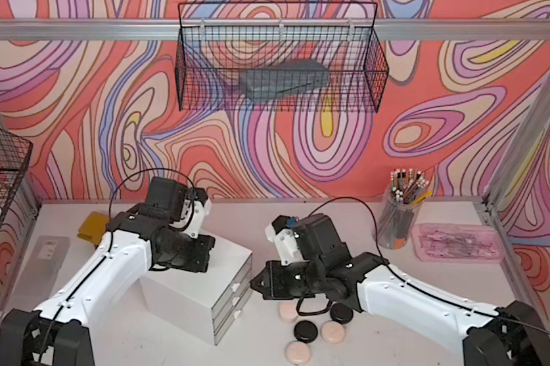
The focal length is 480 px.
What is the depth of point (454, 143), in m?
1.148
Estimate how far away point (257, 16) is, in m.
0.918
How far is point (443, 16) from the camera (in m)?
0.917
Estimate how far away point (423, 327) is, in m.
0.587
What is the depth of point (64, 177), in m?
1.207
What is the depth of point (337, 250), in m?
0.734
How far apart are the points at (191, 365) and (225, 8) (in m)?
0.692
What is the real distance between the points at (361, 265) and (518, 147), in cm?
69.9
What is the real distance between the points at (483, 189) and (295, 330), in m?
0.669
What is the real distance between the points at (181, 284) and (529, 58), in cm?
84.2
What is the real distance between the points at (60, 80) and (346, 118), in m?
0.627
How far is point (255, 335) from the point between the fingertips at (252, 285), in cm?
12.9
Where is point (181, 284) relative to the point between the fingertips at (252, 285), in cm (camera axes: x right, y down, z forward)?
-13.2, -0.3, -1.8
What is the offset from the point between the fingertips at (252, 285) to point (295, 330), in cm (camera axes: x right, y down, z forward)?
9.0, 9.7, 7.2
